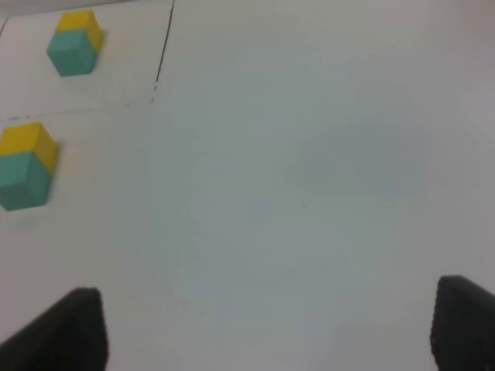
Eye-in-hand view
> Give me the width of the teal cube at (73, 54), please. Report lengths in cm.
5.5 cm
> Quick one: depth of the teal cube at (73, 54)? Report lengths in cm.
57.1 cm
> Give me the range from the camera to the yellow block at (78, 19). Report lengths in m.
0.606 m
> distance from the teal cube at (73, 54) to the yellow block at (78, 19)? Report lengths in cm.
6.4 cm
